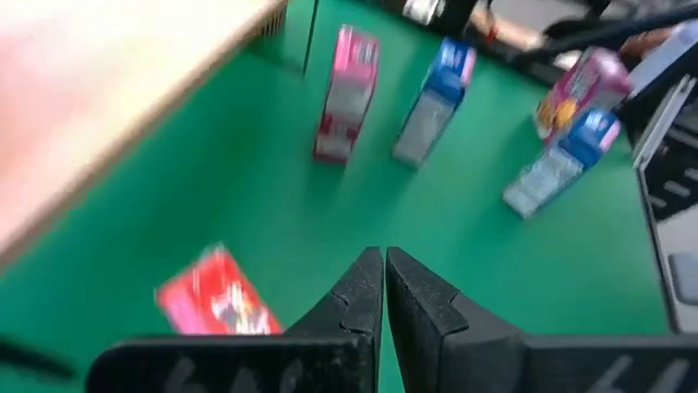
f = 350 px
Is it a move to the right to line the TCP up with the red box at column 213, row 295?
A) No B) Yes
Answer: A) No
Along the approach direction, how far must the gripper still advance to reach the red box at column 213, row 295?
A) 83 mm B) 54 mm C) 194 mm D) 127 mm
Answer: B) 54 mm
